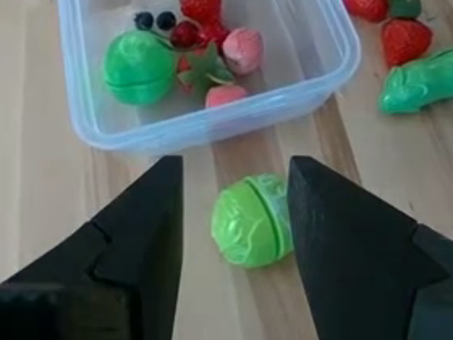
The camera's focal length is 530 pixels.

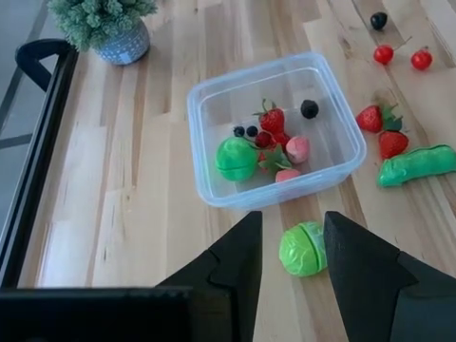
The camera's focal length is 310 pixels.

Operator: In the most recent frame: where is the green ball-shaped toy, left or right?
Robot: right
